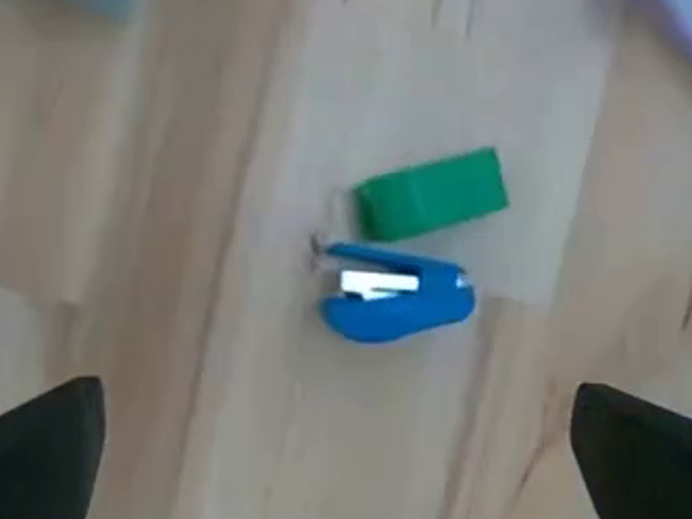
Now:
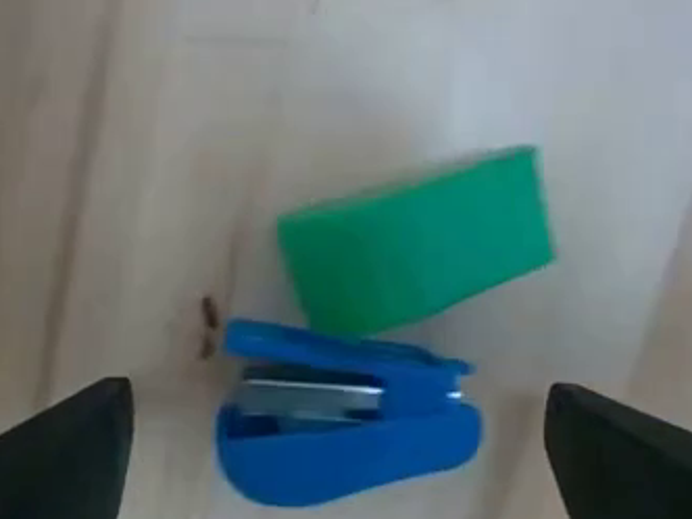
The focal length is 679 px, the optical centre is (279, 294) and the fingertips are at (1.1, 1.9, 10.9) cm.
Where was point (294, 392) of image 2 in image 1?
[370, 278]
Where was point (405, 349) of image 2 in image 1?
[428, 257]
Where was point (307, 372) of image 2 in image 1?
[376, 267]
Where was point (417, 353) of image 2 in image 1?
[437, 256]
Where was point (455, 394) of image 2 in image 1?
[459, 282]
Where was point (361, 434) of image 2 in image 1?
[407, 300]
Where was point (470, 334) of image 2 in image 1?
[463, 251]
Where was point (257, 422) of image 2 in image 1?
[349, 294]
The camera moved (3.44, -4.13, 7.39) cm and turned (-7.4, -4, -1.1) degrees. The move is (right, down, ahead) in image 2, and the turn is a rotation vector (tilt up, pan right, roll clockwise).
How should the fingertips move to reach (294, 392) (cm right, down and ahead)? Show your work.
Match in image 1: (370, 278)
Lens distortion: small
Corrected for the turn = (370, 278) rotated by (7.4, 4, 1.1) degrees = (421, 191)
Parallax in y = 191 - 392 = -201 px
Pixels from centre = 191 - 294 = -103 px
Depth = (focal length * move down - pixels from centre * move ahead) / parallax = (679 * (-4.13) - (-103) * 7.39) / (-201) = (-2804.27 - (-761.17)) / (-201) = -2043.1 / (-201) = 10.2 cm
Right of the camera = (x - centre x) * depth / focal length = (294 - 279) * 10.2 / 679 = 0.2 cm
Down from the camera = (y - centre y) * depth / focal length = (392 - 294) * 10.2 / 679 = 1.5 cm
From the fingertips = (right, down, depth) - fingertips = (0.2, 1.5, 10.2) - (1.1, 1.9, 10.9) = (-0.9, -0.4, -0.7) cm
Between the fingers? yes
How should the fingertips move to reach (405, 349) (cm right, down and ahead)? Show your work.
Match in image 1: (428, 257)
Lens distortion: small
Corrected for the turn = (428, 257) rotated by (7.4, 4, 1.1) degrees = (483, 170)
Parallax in y = 170 - 349 = -179 px
Pixels from centre = 170 - 294 = -124 px
Depth = (focal length * move down - pixels from centre * move ahead) / parallax = (679 * (-4.13) - (-124) * 7.39) / (-179) = (-2804.27 - (-916.36)) / (-179) = -1887.91 / (-179) = 10.5 cm
Right of the camera = (x - centre x) * depth / focal length = (405 - 279) * 10.5 / 679 = 1.9 cm
Down from the camera = (y - centre y) * depth / focal length = (349 - 294) * 10.5 / 679 = 0.9 cm
From the fingertips = (right, down, depth) - fingertips = (1.9, 0.9, 10.5) - (1.1, 1.9, 10.9) = (0.8, -1.0, -0.4) cm
Between the fingers? maybe
